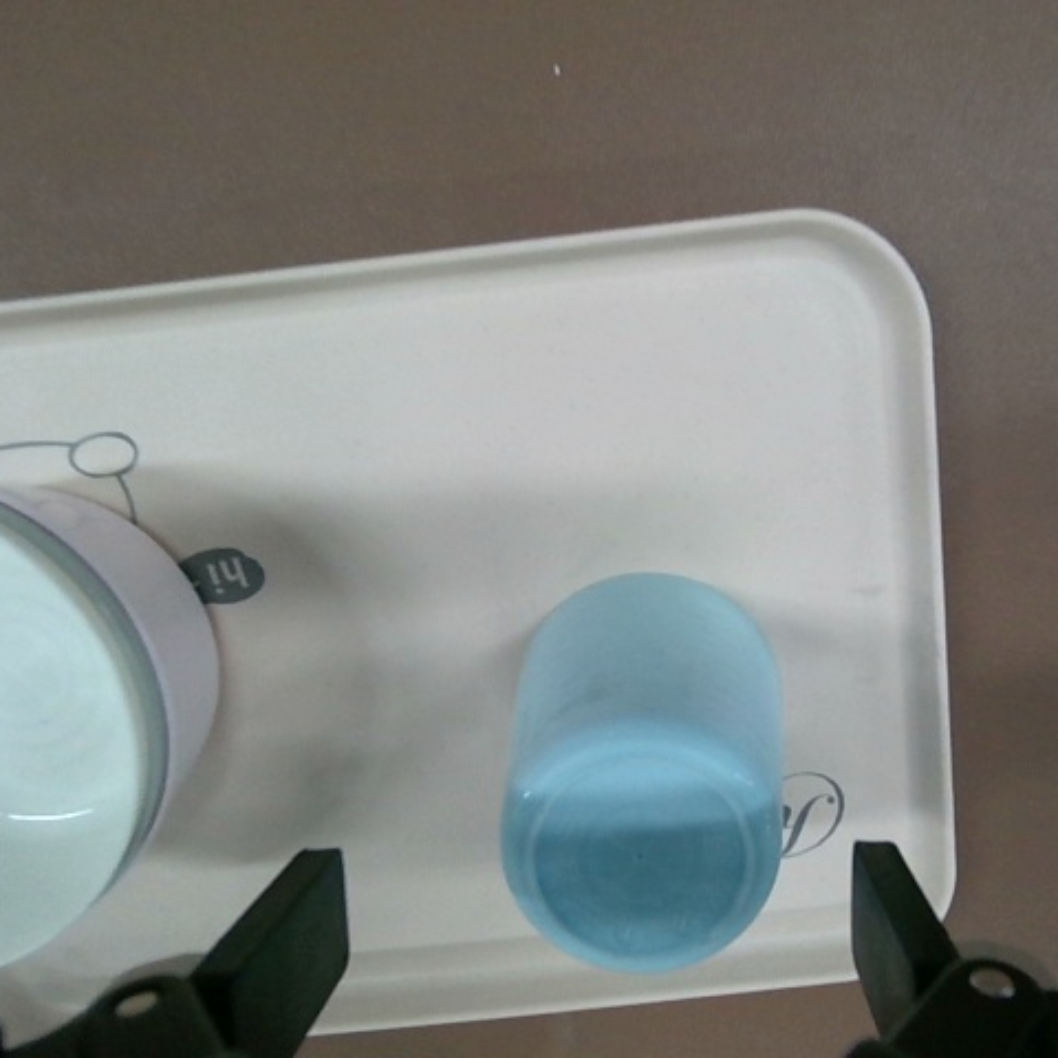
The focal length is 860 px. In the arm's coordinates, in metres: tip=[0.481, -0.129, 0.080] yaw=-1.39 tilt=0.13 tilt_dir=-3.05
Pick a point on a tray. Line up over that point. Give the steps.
Tray: at (389, 457)
Where the gripper would land: (603, 861)
Gap right in the image ≈ -0.063 m
Gap up in the image ≈ 0.068 m
Image right, in the arm's axes = (cos(yaw), sin(yaw)) = (cos(-1.39), sin(-1.39)) = (0.180, -0.984)
Image up, in the arm's axes = (-sin(yaw), cos(yaw)) = (0.984, 0.180)
Move = gap right × image right + gap up × image up = -0.063 × (0.180, -0.984) + 0.068 × (0.984, 0.180) = (0.056, 0.074) m
Goal = tip + move = (0.481, -0.129) + (0.056, 0.074) = (0.537, -0.055) m
Length of the move = √(0.056² + 0.074²) = 0.093 m
Lined up already (within 0.02 m)? 0.093 ≥ 0.02, so no
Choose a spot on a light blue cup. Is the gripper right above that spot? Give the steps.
Light blue cup: at (642, 810)
Where the gripper would land: (603, 861)
Gap right in the image ≈ 0.007 m
Gap up in the image ≈ 0.012 m
Image right, in the arm's axes = (cos(yaw), sin(yaw)) = (cos(-1.39), sin(-1.39)) = (0.180, -0.984)
Image up, in the arm's axes = (-sin(yaw), cos(yaw)) = (0.984, 0.180)
Move = gap right × image right + gap up × image up = 0.007 × (0.180, -0.984) + 0.012 × (0.984, 0.180) = (0.013, -0.005) m
Goal = tip + move = (0.481, -0.129) + (0.013, -0.005) = (0.494, -0.134) m
Length of the move = √(0.013² + (-0.005)²) = 0.014 m
Lined up (within 0.02 m)? 0.014 < 0.02, so yes
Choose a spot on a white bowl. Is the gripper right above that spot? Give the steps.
White bowl: at (80, 638)
Where the gripper would land: (603, 861)
Gap right in the image ≈ -0.114 m
Gap up in the image ≈ 0.037 m
Image right, in the arm's axes = (cos(yaw), sin(yaw)) = (cos(-1.39), sin(-1.39)) = (0.180, -0.984)
Image up, in the arm's axes = (-sin(yaw), cos(yaw)) = (0.984, 0.180)
Move = gap right × image right + gap up × image up = -0.114 × (0.180, -0.984) + 0.037 × (0.984, 0.180) = (0.016, 0.119) m
Goal = tip + move = (0.481, -0.129) + (0.016, 0.119) = (0.497, -0.010) m
Length of the move = √(0.016² + 0.119²) = 0.120 m
Lined up (within 0.02 m)? 0.120 ≥ 0.02, so no
